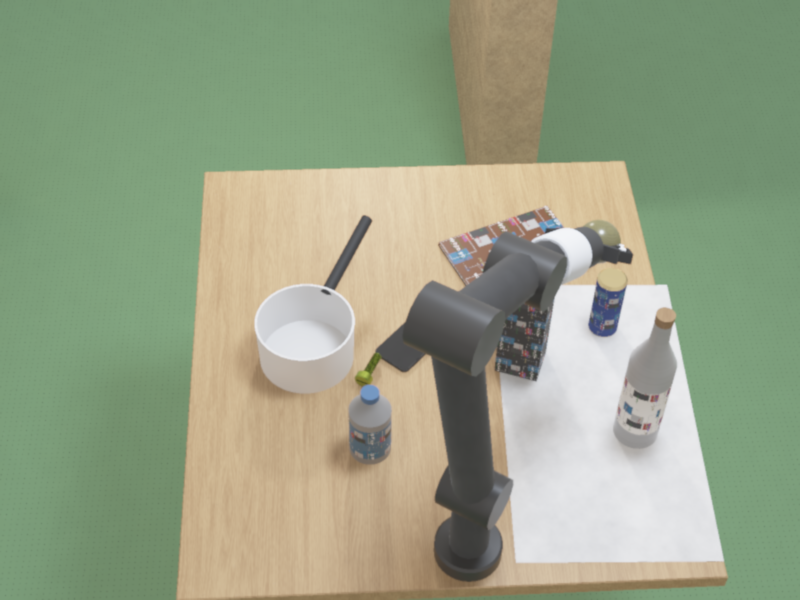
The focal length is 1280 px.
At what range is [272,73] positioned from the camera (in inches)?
161.01

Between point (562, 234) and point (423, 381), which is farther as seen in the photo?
point (423, 381)

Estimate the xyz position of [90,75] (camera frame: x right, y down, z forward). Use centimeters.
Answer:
(-98.4, -71.4, 406.9)

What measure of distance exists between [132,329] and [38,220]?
51.3cm

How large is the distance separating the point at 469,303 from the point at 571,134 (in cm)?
258.9

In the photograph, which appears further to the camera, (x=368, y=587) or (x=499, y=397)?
(x=499, y=397)

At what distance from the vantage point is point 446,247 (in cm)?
242.1

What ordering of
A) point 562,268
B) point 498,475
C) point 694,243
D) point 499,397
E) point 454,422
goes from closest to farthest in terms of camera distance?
point 454,422, point 562,268, point 498,475, point 499,397, point 694,243

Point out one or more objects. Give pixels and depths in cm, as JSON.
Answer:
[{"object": "bottle", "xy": [370, 426], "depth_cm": 203.0}, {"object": "pot", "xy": [309, 329], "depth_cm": 229.3}]

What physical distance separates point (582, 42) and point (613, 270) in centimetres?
216.4

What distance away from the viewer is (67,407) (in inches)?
126.51

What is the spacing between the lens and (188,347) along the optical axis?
10.979 feet

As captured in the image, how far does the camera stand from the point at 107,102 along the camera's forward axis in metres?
3.984

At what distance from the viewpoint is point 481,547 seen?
6.374ft

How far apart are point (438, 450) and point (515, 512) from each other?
170 millimetres

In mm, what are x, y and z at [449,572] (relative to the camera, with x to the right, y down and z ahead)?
(76, 418, 1963)

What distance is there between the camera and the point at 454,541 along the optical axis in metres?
1.941

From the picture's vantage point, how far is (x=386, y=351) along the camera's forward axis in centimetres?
225.7
